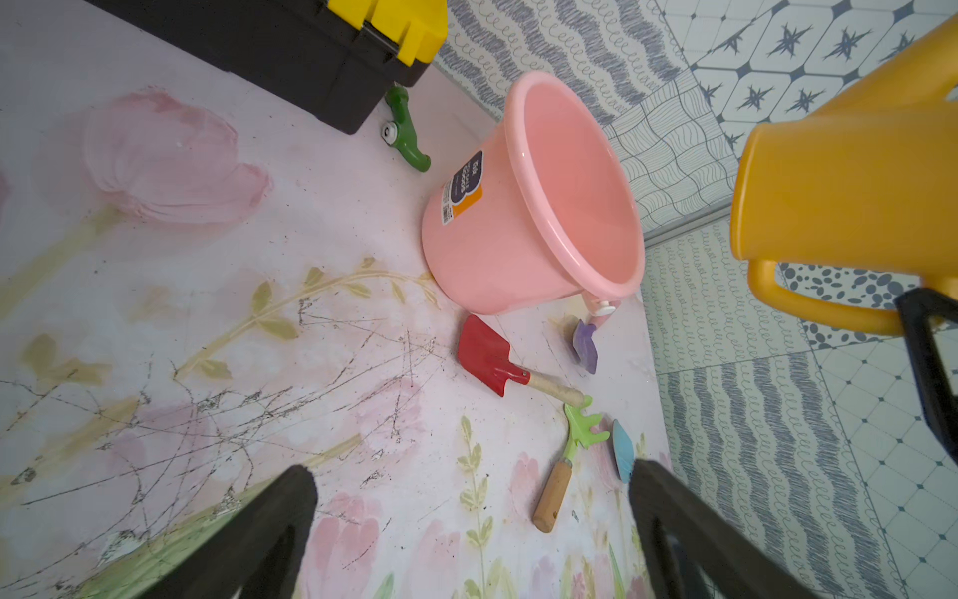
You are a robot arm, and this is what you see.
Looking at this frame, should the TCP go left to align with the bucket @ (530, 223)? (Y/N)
N.
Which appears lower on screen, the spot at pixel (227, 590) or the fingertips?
The spot at pixel (227, 590).
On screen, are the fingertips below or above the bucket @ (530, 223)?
Below.
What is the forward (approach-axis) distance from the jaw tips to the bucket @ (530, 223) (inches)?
7.7 inches.
